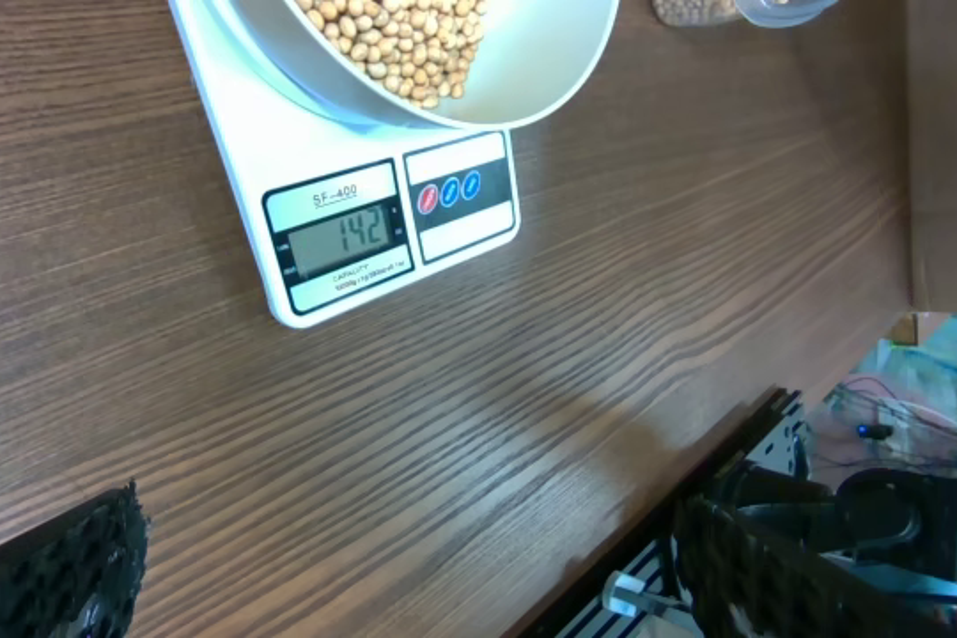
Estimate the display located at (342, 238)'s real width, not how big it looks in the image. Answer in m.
0.020 meters
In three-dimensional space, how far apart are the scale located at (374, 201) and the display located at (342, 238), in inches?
0.9 inches
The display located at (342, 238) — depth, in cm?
25.9 centimeters
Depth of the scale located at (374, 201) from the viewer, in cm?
26.5 centimeters
